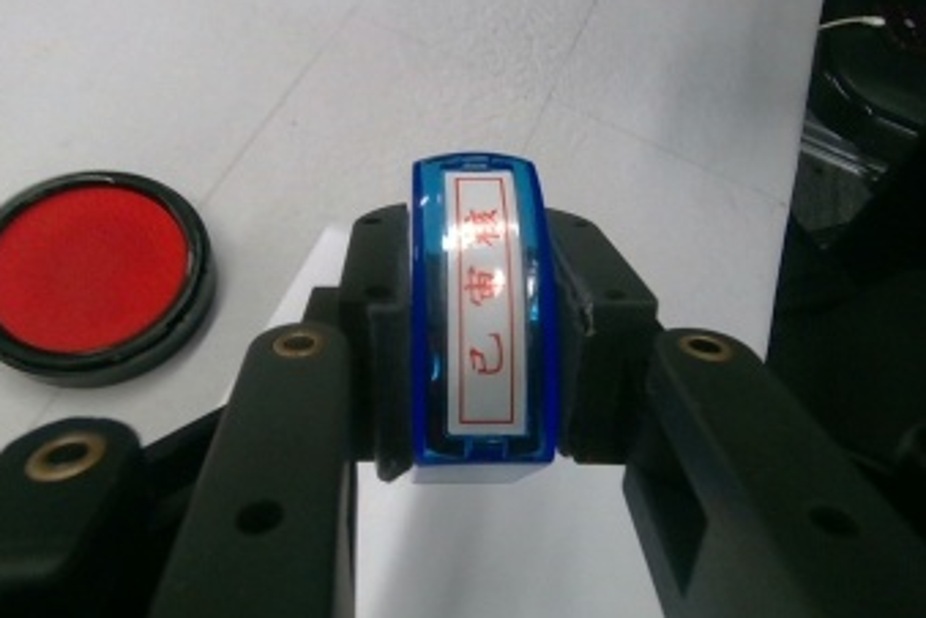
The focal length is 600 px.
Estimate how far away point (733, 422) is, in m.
0.065
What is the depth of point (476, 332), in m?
0.092
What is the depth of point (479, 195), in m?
0.098
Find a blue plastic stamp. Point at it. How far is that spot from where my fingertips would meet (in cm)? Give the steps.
Where the fingertips would meet: at (454, 288), depth ≈ 10.8 cm
Blue plastic stamp: at (482, 269), depth ≈ 9.3 cm
Ahead = object depth − fingertip depth = 9.3 − 10.8 = -1.5 cm
Right of the fingertips ≈ 0.4 cm
Down from the fingertips ≈ -0.2 cm
Straight-line distance = √(ahead² + right² + down²) = √((-1.5)² + 0.4² + (-0.2)²) = 1.6 cm
